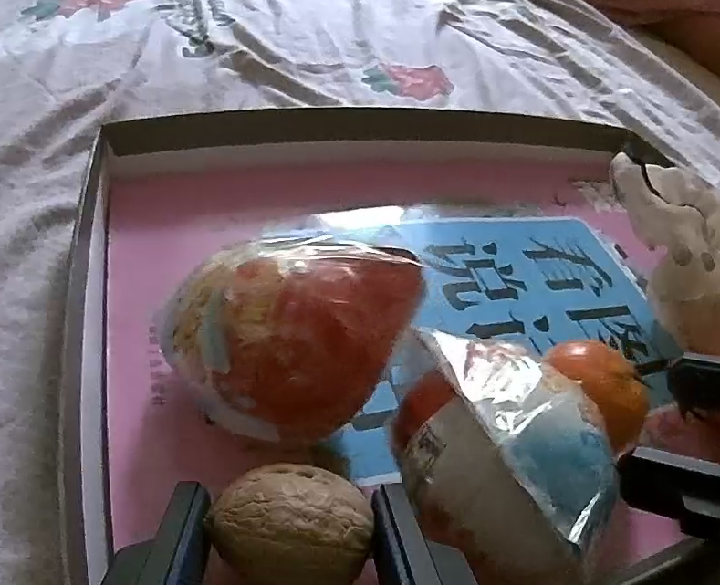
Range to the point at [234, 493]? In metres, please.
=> It's about 0.11 metres away.
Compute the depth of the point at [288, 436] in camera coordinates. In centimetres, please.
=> Roughly 13 centimetres from the viewpoint.
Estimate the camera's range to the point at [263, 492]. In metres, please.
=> About 0.10 metres from the camera.
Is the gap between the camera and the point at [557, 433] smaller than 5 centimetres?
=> No.
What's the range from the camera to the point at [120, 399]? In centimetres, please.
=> The point at [120, 399] sits about 16 centimetres away.
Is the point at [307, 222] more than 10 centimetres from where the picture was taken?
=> Yes.
